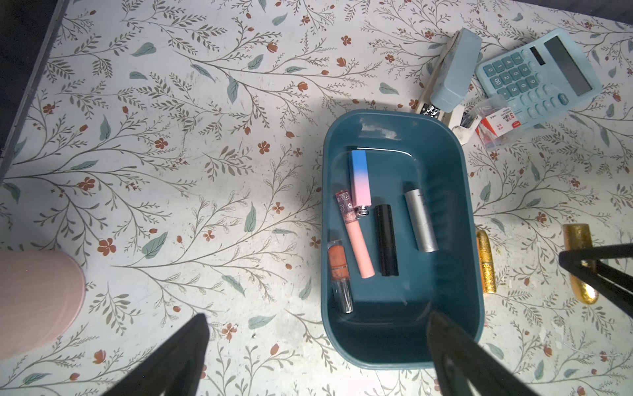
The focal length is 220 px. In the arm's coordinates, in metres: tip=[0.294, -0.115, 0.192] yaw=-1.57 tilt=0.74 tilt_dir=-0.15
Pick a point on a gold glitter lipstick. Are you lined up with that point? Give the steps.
Gold glitter lipstick: pixel (578, 238)
Going straight down, the gripper lands at: (295, 283)
Offset right in the image ~ 0.262 m
Offset up in the image ~ 0.044 m
Image right, in the arm's axes = (cos(yaw), sin(yaw)) = (cos(-1.57), sin(-1.57)) = (0.001, -1.000)
Image up, in the arm's axes = (-sin(yaw), cos(yaw)) = (1.000, 0.001)
Move = offset right * image right + offset up * image up = 0.262 * (0.001, -1.000) + 0.044 * (1.000, 0.001) = (0.044, -0.262) m
Target = tip + move = (0.294, -0.115) + (0.044, -0.262) = (0.338, -0.377) m
Distance to move = sqrt(0.044**2 + (-0.262)**2) = 0.266 m
Lined up (within 0.02 m)? 0.266 >= 0.02, so no
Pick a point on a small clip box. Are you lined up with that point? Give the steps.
Small clip box: pixel (497, 121)
Going straight down, the gripper lands at: (295, 283)
Offset right in the image ~ 0.284 m
Offset up in the image ~ 0.207 m
Image right, in the arm's axes = (cos(yaw), sin(yaw)) = (cos(-1.57), sin(-1.57)) = (0.001, -1.000)
Image up, in the arm's axes = (-sin(yaw), cos(yaw)) = (1.000, 0.001)
Move = offset right * image right + offset up * image up = 0.284 * (0.001, -1.000) + 0.207 * (1.000, 0.001) = (0.207, -0.284) m
Target = tip + move = (0.294, -0.115) + (0.207, -0.284) = (0.501, -0.399) m
Distance to move = sqrt(0.207**2 + (-0.284)**2) = 0.351 m
Lined up (within 0.02 m)? 0.351 >= 0.02, so no
